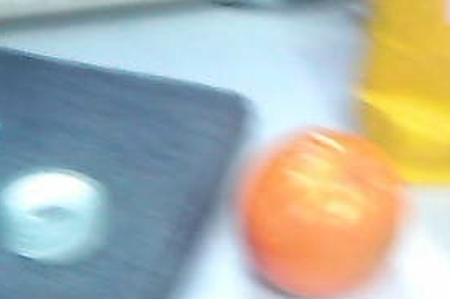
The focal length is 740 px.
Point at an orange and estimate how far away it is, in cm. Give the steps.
Position in the image: (324, 199)
Endpoints: (253, 259), (391, 167)
Span in the image = √((391 − 253)² + (259 − 167)²) = 166 px
True span ≈ 7.3 cm
Distance from the camera = focal length × true span / span in the image = 740 × 7.3 / 166 = 32.5 cm
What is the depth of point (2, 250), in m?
0.350
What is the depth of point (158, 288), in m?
0.333
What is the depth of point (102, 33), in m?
0.568
